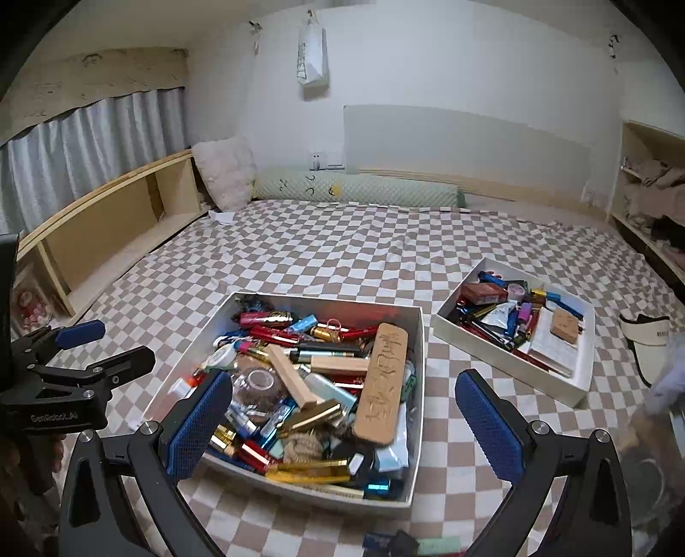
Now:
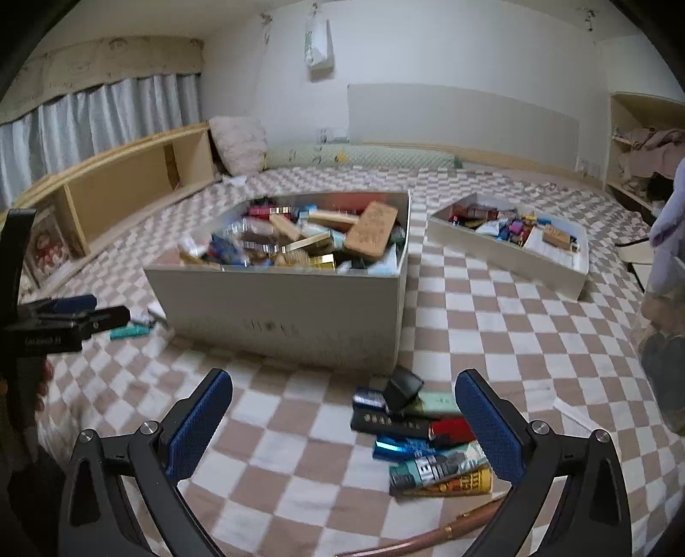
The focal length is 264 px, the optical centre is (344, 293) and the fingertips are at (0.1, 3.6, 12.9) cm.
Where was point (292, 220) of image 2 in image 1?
[292, 359]
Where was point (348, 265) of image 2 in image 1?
[359, 459]
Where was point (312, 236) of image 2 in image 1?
[317, 404]
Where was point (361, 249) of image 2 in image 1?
[373, 439]
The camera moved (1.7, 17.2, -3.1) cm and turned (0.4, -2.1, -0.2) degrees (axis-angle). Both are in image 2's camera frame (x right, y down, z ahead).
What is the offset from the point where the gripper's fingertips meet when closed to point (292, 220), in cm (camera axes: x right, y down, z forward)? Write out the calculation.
Match in image 1: (292, 359)
Lens distortion: small
Without the rotation = (292, 359) rotated by (-0.4, 2.1, 0.2) degrees = (302, 360)
Parallax in y = 360 - 220 = 140 px
Pixels from centre = 360 - 293 = 67 px
Depth = (focal length · move down - pixels from centre · move ahead) / parallax = (264 · 17.2 - 67 · (-3.1)) / 140 = (4540.8 - (-207.7)) / 140 = 4748.5 / 140 = 33.9 cm
Right of the camera ≈ -7.0 cm
Down from the camera ≈ -9.8 cm
Offset = (right, down, depth) - fingertips = (-7.0, -9.8, 33.9) - (0.1, 3.6, 12.9) = (-7.1, -13.4, 21.0) cm
Between the fingers? no
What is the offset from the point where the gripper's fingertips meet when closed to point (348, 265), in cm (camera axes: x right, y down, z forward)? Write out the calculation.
Match in image 1: (359, 459)
Lens distortion: too large to triangulate
Depth ≈ 23.1 cm
Right of the camera = (x - centre x) · depth / focal length = (348 - 344) · 23.1 / 264 = 0.4 cm
Down from the camera = (y - centre y) · depth / focal length = (265 - 293) · 23.1 / 264 = -2.5 cm
Offset = (right, down, depth) - fingertips = (0.4, -2.5, 23.1) - (0.1, 3.6, 12.9) = (0.3, -6.1, 10.2) cm
Between the fingers? no
